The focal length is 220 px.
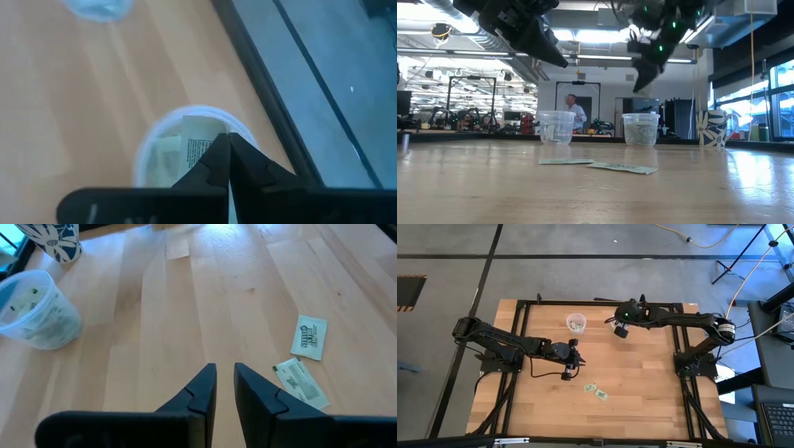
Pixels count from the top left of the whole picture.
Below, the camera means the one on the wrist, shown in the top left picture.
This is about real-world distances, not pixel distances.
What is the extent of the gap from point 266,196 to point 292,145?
263 millimetres

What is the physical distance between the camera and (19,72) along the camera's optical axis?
22.3 cm

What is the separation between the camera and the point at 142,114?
9.91 inches

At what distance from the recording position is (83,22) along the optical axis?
0.849 ft

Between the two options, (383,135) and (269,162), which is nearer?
(269,162)

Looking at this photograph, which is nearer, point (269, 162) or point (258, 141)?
point (269, 162)

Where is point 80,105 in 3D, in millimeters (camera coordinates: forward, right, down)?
(234, -125, -7)

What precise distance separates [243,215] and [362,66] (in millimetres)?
1996

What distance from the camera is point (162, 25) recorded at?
0.292m

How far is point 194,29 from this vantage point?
0.307 m

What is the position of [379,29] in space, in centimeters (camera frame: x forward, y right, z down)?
(183.5, 157.5, -71.8)

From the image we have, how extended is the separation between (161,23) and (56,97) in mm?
156

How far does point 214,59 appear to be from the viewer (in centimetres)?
30.4

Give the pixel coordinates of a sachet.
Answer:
[214,134]

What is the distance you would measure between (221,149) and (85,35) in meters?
0.245

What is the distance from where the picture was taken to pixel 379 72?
165.6cm

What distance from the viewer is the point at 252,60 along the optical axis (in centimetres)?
30.9

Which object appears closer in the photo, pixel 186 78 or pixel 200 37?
pixel 186 78
